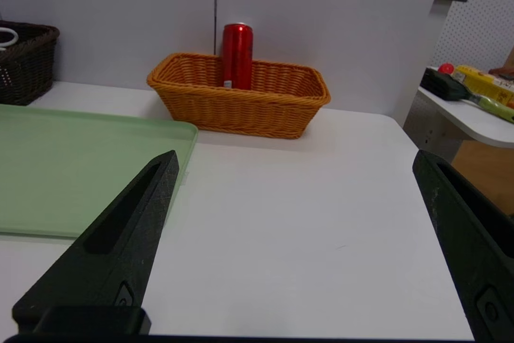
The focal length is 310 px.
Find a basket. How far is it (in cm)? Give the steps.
Pixel: (271, 111)
Endpoints: (150, 86), (322, 105)
Size in the image = √((322 − 150)² + (105 − 86)²) = 173 px
Real size ≈ 26.1 cm
Depth = focal length × real size ÷ size in the image = 310 × 26.1 ÷ 173 = 46.8 cm
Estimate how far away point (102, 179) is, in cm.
39.2
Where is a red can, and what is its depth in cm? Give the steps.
Pixel: (237, 45)
Endpoints: (222, 55), (252, 56)
Size in the image = √((252 − 222)² + (56 − 55)²) = 30 px
Real size ≈ 5.5 cm
Depth = focal length × real size ÷ size in the image = 310 × 5.5 ÷ 30 = 56.8 cm
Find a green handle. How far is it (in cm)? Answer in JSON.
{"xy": [490, 105], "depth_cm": 78.8}
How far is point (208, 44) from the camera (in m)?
0.613
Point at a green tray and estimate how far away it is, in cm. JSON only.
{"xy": [50, 161], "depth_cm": 41.2}
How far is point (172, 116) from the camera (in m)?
0.528
